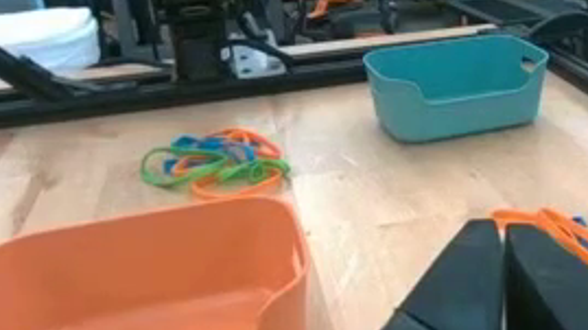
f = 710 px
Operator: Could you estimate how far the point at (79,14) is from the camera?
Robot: 263.6 cm
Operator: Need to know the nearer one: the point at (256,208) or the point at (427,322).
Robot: the point at (427,322)
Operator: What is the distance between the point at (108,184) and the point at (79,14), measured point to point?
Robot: 219.8 cm
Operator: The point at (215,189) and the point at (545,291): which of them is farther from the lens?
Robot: the point at (215,189)
